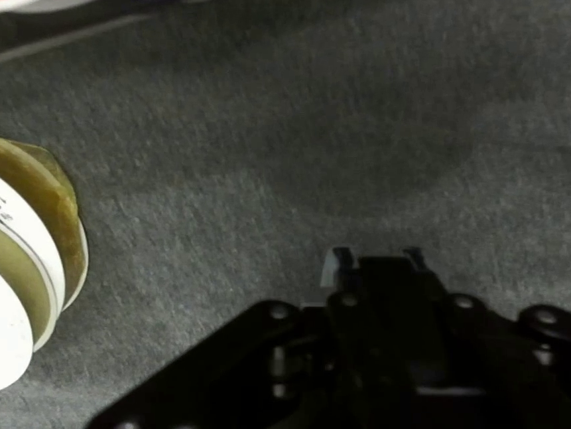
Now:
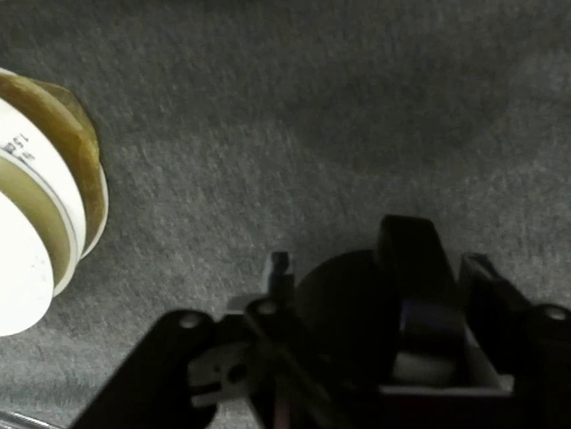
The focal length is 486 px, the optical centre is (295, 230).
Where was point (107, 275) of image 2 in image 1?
[89, 325]
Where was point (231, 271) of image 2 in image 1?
[211, 316]
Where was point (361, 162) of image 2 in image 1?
[333, 207]
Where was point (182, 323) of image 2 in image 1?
on the gripper
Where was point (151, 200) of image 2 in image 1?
[130, 251]
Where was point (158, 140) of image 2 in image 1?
[134, 193]
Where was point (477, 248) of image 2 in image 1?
[452, 286]
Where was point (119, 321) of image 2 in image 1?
[101, 370]
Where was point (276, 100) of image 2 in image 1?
[248, 152]
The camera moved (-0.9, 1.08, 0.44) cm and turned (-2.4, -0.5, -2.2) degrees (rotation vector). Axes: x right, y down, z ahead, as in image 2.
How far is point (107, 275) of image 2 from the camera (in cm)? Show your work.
Same point in image 1: (89, 325)
Lens distortion: small
Corrected for the turn = (89, 325) rotated by (2.4, 0.5, 2.2) degrees = (92, 296)
Disparity in y = 296 − 275 = 21 px
Pixels from centre = 296 − 230 = 66 px
Depth = (focal length × move down − pixels from centre × move ahead) / disparity = (486 × 1.08 − 66 × 0.44) / 21 = (524.88 − 29.04) / 21 = 495.84 / 21 = 23.6 cm
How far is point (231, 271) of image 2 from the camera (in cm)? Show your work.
Same point in image 1: (211, 316)
Lens distortion: small
Corrected for the turn = (211, 316) rotated by (2.4, 0.5, 2.2) degrees = (213, 292)
Disparity in y = 292 − 271 = 21 px
Pixels from centre = 292 − 230 = 62 px
Depth = (focal length × move down − pixels from centre × move ahead) / disparity = (486 × 1.08 − 62 × 0.44) / 21 = (524.88 − 27.28) / 21 = 497.6 / 21 = 23.7 cm
